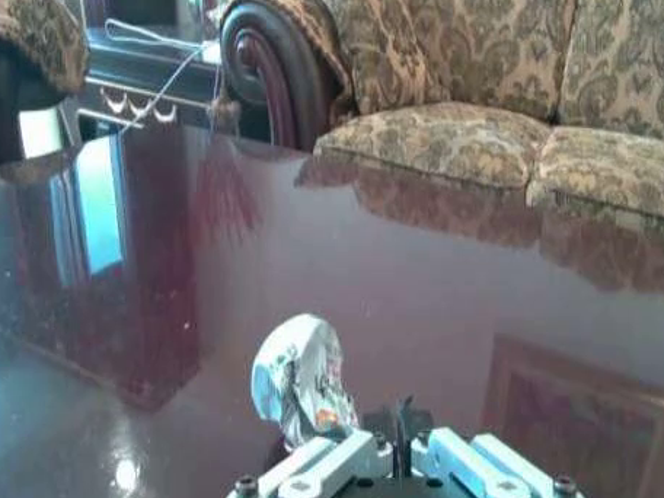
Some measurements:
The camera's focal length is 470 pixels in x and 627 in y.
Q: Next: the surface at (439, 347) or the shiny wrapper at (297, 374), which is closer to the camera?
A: shiny wrapper at (297, 374)
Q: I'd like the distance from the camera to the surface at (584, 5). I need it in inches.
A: 57.1
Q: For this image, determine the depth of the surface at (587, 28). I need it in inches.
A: 56.9
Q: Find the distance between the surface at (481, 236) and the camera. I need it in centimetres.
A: 58.7
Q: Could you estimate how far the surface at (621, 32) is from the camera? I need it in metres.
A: 1.401
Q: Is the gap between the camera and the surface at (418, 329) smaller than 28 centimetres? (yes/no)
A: No
